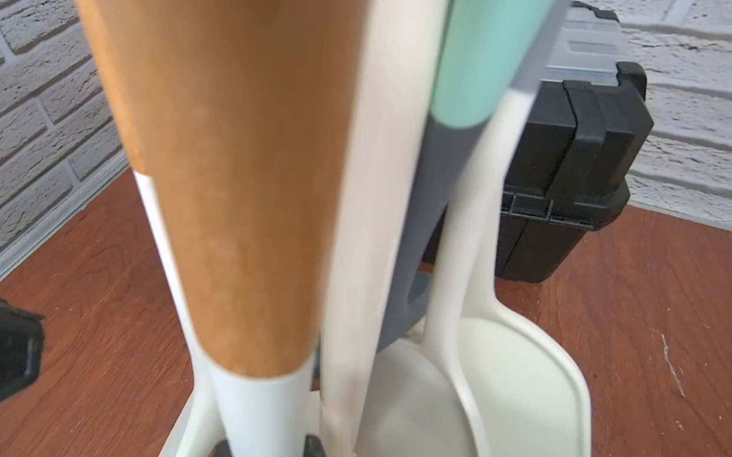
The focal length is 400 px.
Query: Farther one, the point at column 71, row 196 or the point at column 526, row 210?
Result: point at column 71, row 196
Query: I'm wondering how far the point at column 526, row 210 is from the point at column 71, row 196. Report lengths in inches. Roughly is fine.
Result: 22
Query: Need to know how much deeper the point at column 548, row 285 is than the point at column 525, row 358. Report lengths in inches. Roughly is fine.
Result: 10
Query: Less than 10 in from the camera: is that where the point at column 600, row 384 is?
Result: no
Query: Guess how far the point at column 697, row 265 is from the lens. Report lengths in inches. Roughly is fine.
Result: 19
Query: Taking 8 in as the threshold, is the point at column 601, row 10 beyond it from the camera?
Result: yes
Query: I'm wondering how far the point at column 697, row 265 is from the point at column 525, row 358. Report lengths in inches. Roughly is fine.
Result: 15
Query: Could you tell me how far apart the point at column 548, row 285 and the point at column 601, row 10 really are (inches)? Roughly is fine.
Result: 9
